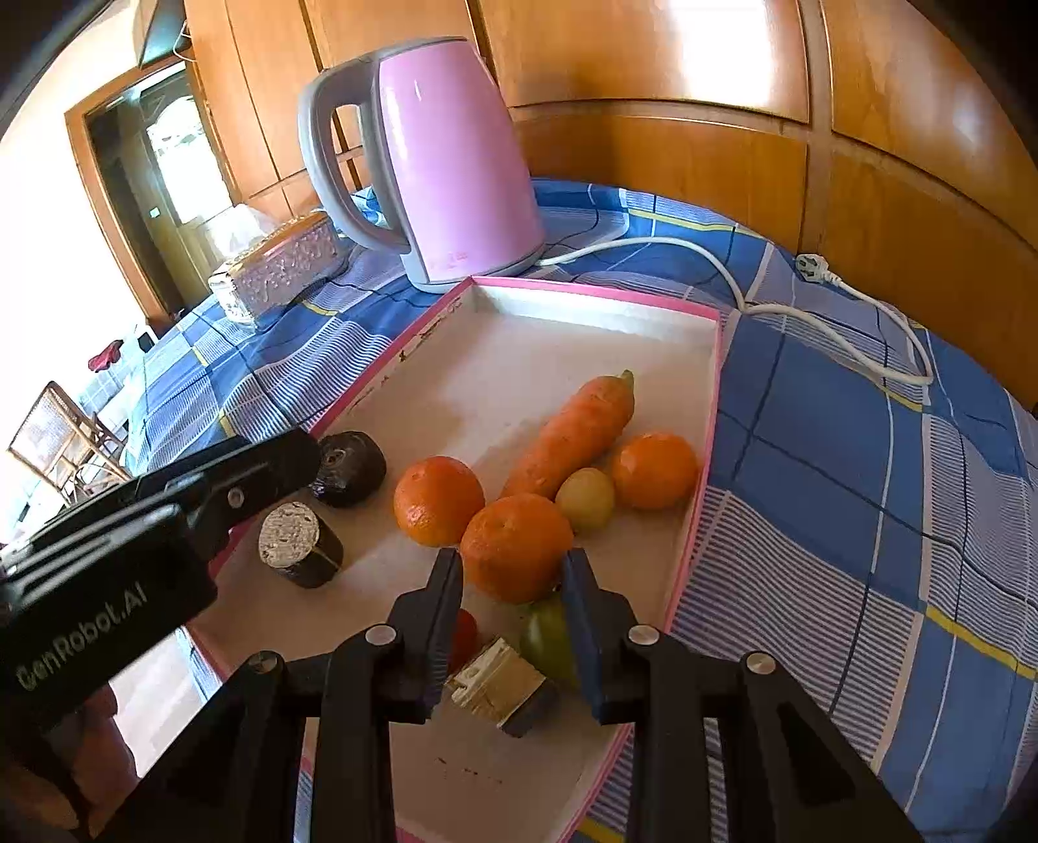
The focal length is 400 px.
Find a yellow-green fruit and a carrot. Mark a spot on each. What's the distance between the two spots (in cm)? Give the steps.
Yellow-green fruit: pixel (585, 498), depth ≈ 15.9 cm
Carrot: pixel (589, 423), depth ≈ 17.6 cm
Gap in the image plane ≈ 3.2 cm
Depth gap = 17.6 - 15.9 = 1.7 cm
Straight-line distance = √(gap in the image plane² + depth gap²) = √(3.2² + 1.7²) = 3.6 cm
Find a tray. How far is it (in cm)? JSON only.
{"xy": [470, 382], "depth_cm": 24.4}
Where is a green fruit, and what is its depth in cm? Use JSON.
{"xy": [545, 636], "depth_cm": 11.8}
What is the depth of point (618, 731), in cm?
9.4
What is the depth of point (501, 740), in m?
0.117
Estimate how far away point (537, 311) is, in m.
0.274
